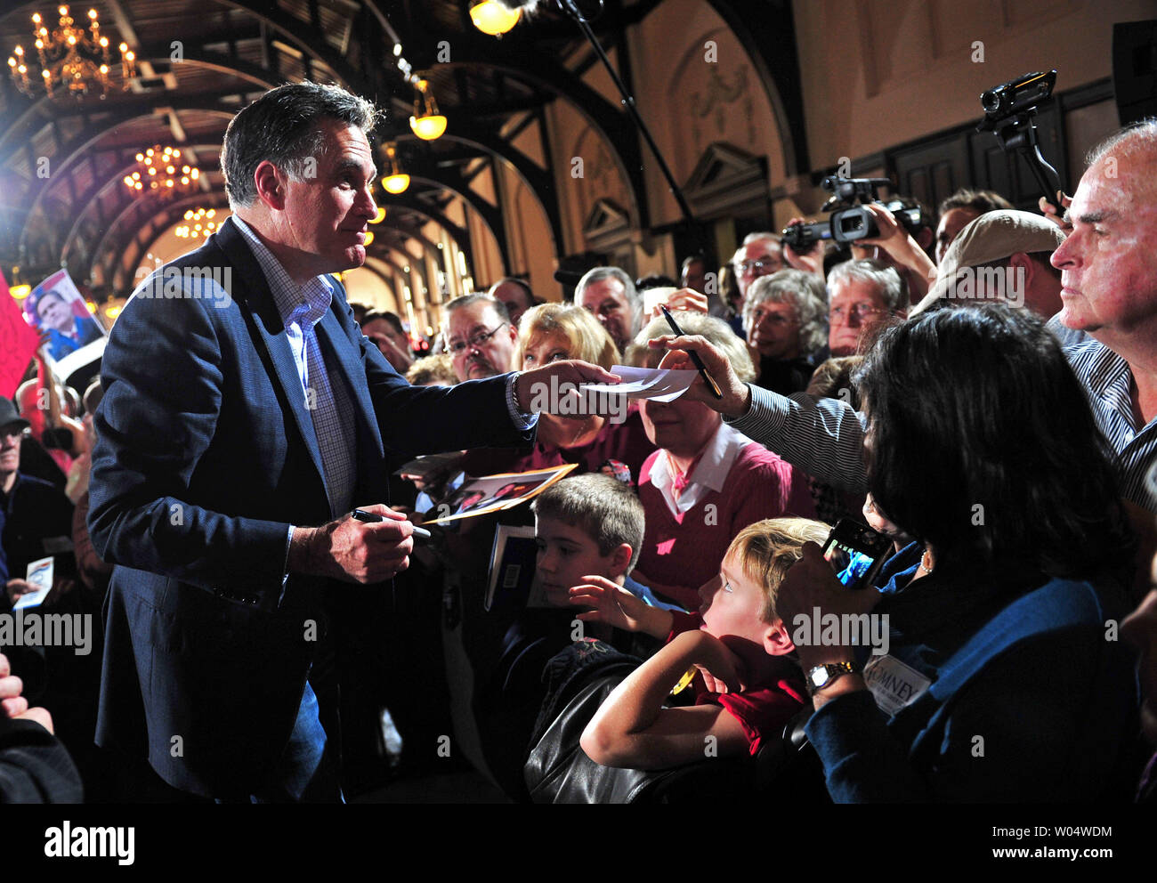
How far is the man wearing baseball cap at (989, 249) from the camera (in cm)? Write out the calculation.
Opposite edges: (909, 315), (1063, 231)
Actual span ≈ 39.2 cm
Apparent span = √((1063 − 909)² + (315 − 231)²) = 175 px
Focal length ≈ 970 px
Distance = focal length × actual span / apparent span = 970 × 39.2 / 175 = 217.3 cm
